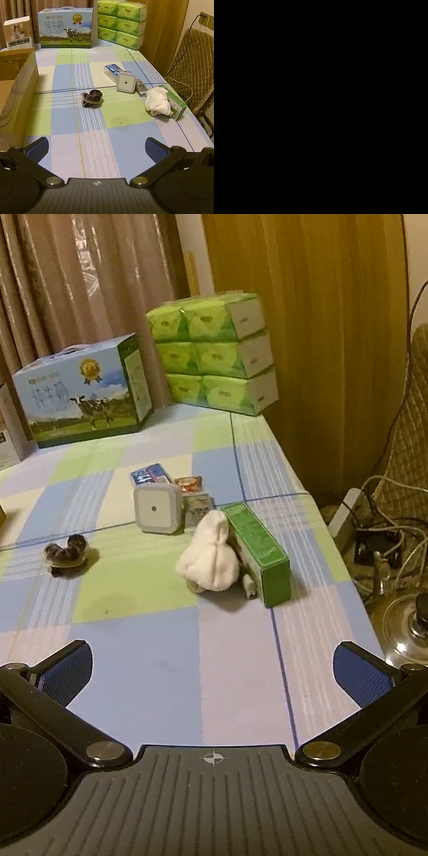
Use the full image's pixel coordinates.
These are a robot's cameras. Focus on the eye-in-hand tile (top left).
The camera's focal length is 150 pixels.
line length the small white box @ <19, 33> to the dark scrunchie @ <92, 98>:
19.9 inches.
range to the dark scrunchie @ <92, 98>:
16.5 inches.
distance between point <88, 81> and the milk carton box @ <65, 29>:
13.2 inches.
camera depth of the milk carton box @ <65, 29>:
25.2 inches.
measured depth of the small white box @ <19, 33>:
21.4 inches.
nearer of the blue packet @ <112, 69> and the white cloth @ <157, 101>:
The white cloth.
depth reading for the green box @ <176, 103>:
16.0 inches.
point-to-point distance the green box @ <176, 103>–the blue packet @ <112, 69>:
10.6 inches.
